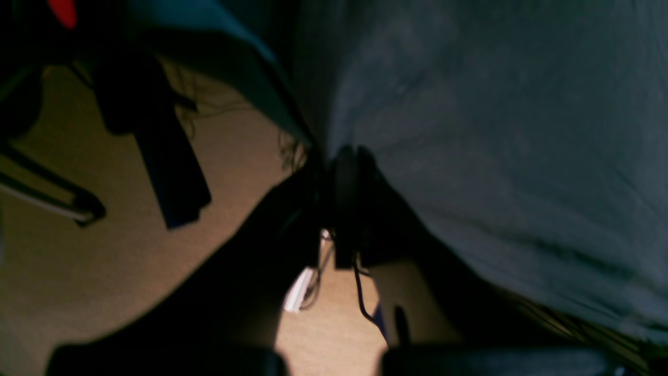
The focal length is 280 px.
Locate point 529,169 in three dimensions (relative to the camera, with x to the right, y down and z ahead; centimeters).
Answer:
(12.6, -1.4, 18.7)

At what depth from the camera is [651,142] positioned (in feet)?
0.627

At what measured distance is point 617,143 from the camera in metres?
0.192

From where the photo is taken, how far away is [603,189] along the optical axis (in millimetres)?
194

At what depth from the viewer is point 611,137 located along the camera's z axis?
0.192 meters

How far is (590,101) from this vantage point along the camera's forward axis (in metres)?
0.188

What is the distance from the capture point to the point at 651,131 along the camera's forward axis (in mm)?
190

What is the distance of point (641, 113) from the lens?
0.620 feet

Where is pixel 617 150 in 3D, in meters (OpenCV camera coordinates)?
(0.192, -0.028, 0.193)

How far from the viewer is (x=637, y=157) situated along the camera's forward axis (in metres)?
0.193

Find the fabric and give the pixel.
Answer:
(496, 131)
